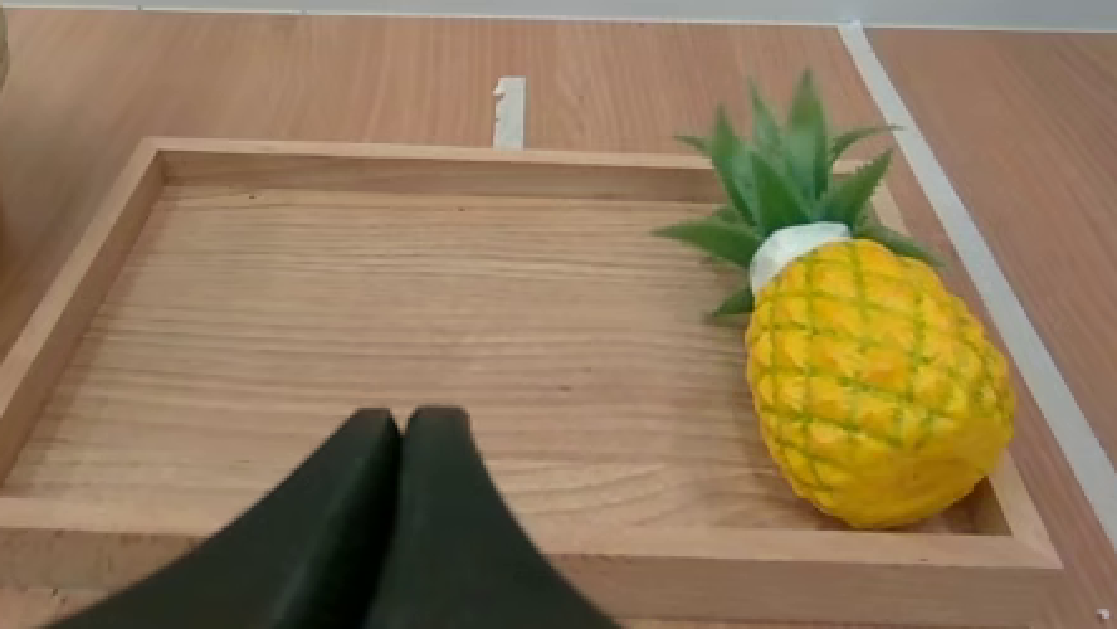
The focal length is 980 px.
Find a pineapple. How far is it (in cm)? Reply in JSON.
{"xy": [876, 378], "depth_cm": 20.9}
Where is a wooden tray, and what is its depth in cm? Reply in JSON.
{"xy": [255, 290], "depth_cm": 30.6}
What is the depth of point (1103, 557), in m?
0.24
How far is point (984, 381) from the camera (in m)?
0.21
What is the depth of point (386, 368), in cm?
28.0
